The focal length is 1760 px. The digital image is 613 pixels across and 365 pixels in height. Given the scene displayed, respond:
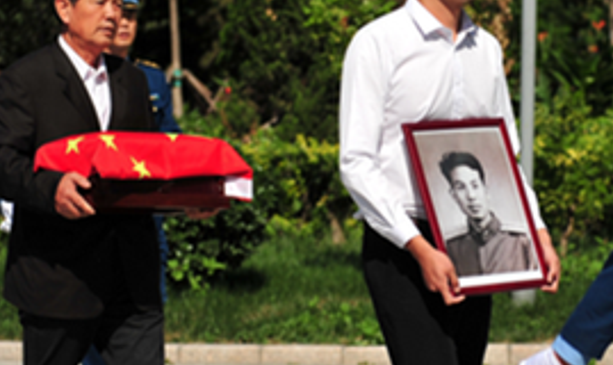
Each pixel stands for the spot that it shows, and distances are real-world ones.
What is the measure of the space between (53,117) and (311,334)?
612 cm

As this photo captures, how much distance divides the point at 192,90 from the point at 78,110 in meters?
21.0

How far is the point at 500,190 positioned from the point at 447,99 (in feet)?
1.12

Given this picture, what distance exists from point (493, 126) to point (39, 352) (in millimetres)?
1927

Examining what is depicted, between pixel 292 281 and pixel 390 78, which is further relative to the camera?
pixel 292 281

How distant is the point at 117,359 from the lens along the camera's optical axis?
6244 mm

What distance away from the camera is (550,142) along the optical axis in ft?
48.3

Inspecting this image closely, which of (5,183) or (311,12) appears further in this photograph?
(311,12)

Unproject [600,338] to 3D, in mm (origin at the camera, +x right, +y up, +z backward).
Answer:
(696, -370, -4145)

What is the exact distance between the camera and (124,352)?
6233mm

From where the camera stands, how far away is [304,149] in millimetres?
16194

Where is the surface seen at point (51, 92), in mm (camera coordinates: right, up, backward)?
(-892, 316, -6238)

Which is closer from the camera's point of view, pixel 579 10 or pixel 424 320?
pixel 424 320

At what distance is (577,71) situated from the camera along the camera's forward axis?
19.9 metres

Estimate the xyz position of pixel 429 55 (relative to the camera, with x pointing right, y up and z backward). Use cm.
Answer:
(37, 38, -530)

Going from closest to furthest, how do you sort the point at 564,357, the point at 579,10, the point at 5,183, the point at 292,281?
the point at 564,357, the point at 5,183, the point at 292,281, the point at 579,10

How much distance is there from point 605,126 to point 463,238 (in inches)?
443

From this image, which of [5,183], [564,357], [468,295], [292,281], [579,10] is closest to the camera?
[564,357]

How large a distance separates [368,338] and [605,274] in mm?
7888

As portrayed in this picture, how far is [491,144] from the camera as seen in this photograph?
17.1 ft

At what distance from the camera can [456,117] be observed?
17.6 feet

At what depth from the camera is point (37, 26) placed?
24.1 m

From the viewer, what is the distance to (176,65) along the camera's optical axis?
23.6 metres
